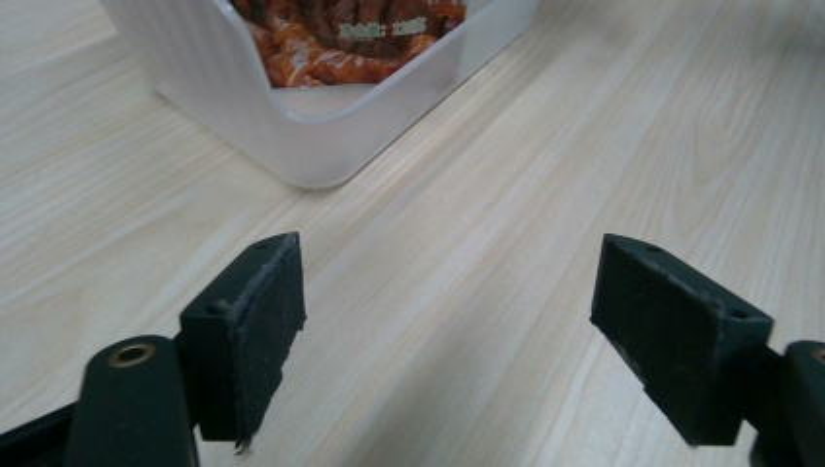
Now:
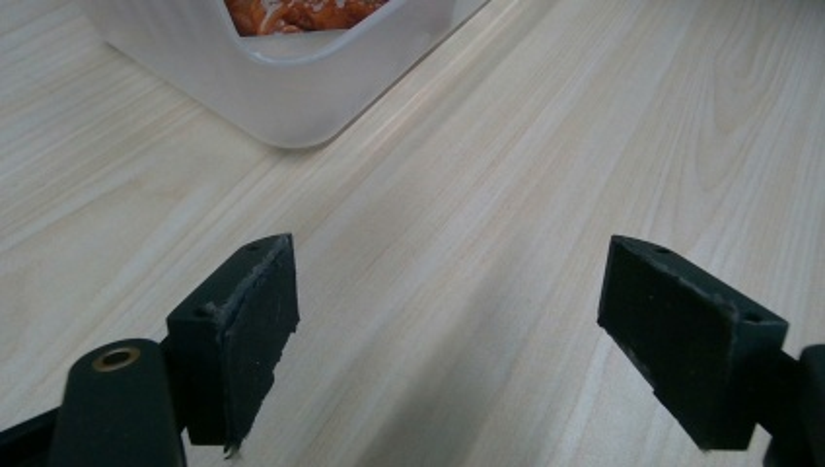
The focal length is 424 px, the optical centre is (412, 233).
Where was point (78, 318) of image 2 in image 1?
[124, 329]
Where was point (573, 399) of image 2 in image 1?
[552, 419]
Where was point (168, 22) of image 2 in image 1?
[216, 83]
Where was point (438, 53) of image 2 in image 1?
[444, 105]
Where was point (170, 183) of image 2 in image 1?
[205, 215]
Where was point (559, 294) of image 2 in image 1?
[544, 324]
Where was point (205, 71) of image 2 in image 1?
[242, 122]
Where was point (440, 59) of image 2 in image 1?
[446, 111]
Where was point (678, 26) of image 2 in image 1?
[663, 84]
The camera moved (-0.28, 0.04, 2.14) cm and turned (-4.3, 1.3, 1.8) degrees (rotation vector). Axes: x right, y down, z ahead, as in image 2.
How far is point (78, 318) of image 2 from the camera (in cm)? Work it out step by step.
In image 1: (124, 329)
Lens distortion: small
Without the rotation = (124, 329) rotated by (4.3, -1.3, -1.8) degrees = (117, 306)
Disparity in x = 117 - 78 = 39 px
Pixels from centre = 117 - 412 = -295 px
Depth = (focal length × move right - pixels from centre × move ahead) / disparity = (424 × (-0.28) - (-295) × 2.14) / 39 = (-118.72 - (-631.3)) / 39 = 512.58 / 39 = 13.1 cm
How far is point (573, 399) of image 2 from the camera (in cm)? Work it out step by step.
In image 1: (552, 419)
Lens distortion: small
Without the rotation = (552, 419) rotated by (4.3, -1.3, -1.8) degrees = (543, 377)
Disparity in x = 543 - 573 = -30 px
Pixels from centre = 543 - 412 = 131 px
Depth = (focal length × move right - pixels from centre × move ahead) / disparity = (424 × (-0.28) - 131 × 2.14) / (-30) = (-118.72 - 280.34) / (-30) = -399.06 / (-30) = 13.3 cm
